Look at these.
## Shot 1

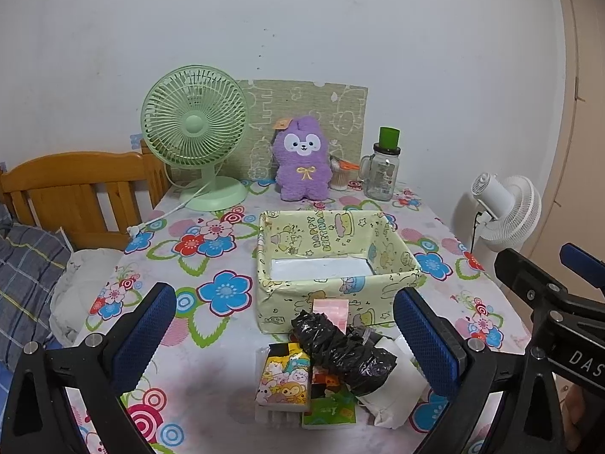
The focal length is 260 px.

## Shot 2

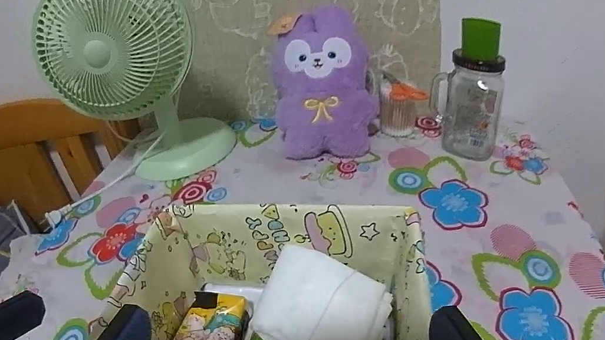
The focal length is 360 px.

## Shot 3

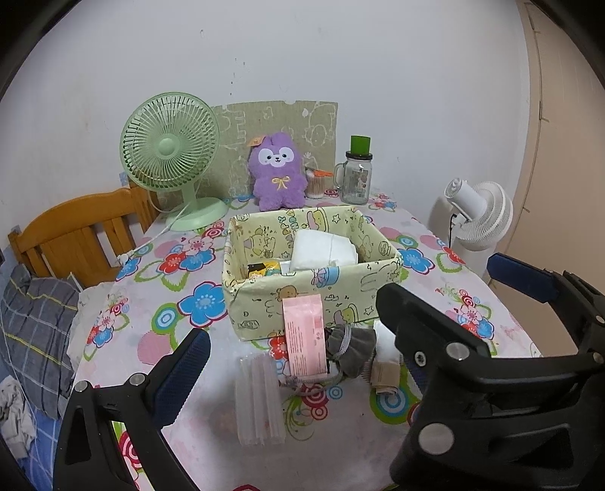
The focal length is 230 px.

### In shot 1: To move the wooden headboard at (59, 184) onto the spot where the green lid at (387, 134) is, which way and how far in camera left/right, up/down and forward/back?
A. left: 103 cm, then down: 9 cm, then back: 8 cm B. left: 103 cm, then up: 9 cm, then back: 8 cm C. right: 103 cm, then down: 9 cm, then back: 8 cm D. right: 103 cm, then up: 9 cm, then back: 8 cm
D. right: 103 cm, then up: 9 cm, then back: 8 cm

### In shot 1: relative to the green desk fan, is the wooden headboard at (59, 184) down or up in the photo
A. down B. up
A. down

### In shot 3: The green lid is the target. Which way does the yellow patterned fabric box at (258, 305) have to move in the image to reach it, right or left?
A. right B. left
A. right

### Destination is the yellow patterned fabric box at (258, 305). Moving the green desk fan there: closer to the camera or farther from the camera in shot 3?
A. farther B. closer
B. closer

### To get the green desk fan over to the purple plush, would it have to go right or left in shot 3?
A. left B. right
B. right

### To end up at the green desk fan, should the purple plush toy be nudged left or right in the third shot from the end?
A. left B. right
A. left

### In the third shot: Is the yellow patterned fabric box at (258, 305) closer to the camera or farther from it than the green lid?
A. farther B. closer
B. closer

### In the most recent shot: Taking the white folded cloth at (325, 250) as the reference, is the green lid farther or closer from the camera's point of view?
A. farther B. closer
A. farther

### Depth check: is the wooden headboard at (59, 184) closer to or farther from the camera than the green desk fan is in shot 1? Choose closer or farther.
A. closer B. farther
B. farther

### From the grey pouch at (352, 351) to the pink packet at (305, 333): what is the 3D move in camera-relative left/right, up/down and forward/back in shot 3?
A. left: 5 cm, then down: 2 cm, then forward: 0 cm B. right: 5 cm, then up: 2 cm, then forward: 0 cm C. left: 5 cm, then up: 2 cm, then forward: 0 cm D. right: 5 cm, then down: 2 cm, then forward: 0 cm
C. left: 5 cm, then up: 2 cm, then forward: 0 cm

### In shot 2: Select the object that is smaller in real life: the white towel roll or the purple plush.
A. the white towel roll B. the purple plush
A. the white towel roll

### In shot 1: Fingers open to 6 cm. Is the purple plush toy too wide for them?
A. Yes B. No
A. Yes

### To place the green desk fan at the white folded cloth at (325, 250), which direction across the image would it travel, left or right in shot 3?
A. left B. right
B. right

